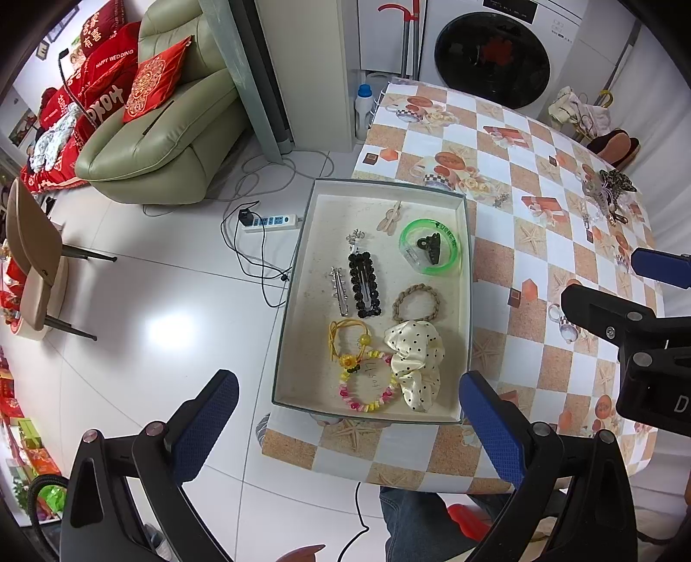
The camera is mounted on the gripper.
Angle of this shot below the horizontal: 71°
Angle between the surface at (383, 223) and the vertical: 87°
